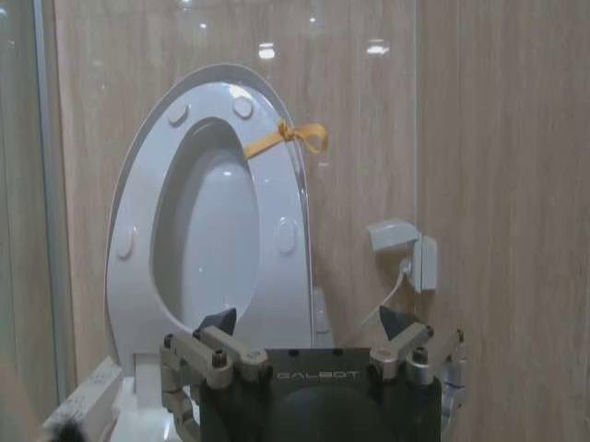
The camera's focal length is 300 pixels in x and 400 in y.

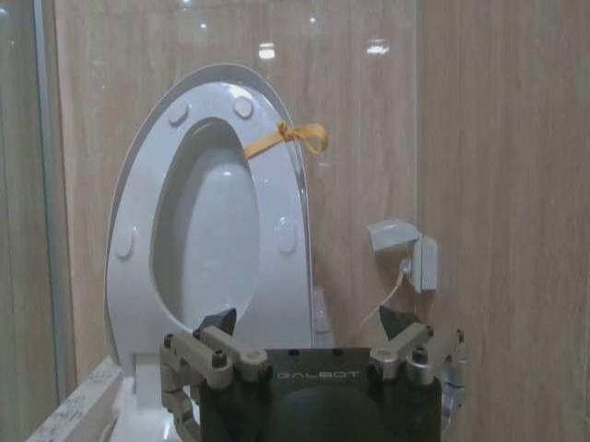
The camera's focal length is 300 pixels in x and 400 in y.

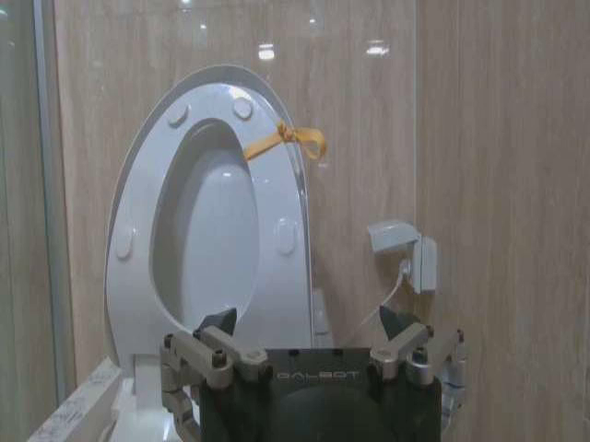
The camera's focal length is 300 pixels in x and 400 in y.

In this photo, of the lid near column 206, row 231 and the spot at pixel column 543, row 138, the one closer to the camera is the spot at pixel column 543, row 138.
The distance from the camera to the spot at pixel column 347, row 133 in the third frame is 0.80 m.
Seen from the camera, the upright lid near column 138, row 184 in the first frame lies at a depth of 0.51 m.
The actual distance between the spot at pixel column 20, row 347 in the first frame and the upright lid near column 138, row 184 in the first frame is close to 0.63 m.
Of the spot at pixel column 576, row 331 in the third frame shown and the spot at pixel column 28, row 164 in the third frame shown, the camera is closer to the spot at pixel column 576, row 331 in the third frame shown.
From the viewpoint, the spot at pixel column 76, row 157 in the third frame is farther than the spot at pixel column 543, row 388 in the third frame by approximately 0.52 m.
